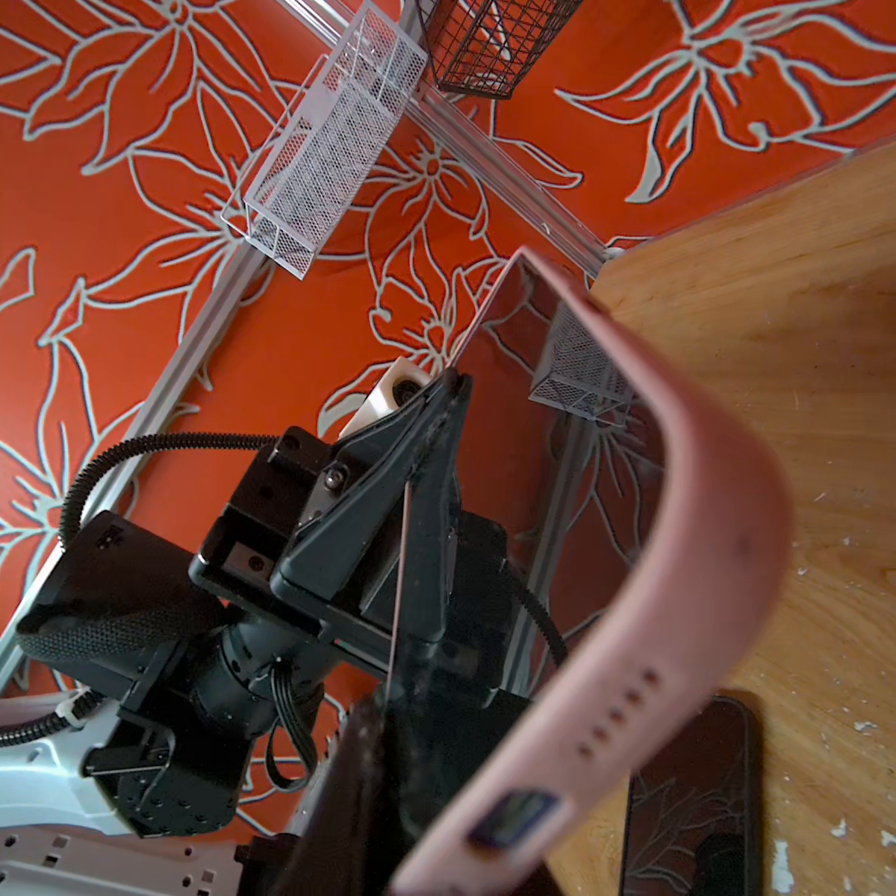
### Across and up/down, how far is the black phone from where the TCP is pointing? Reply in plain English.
155mm to the right and 204mm down in the gripper's own frame.

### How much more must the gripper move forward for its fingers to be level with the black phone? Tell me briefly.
The black phone: 98mm.

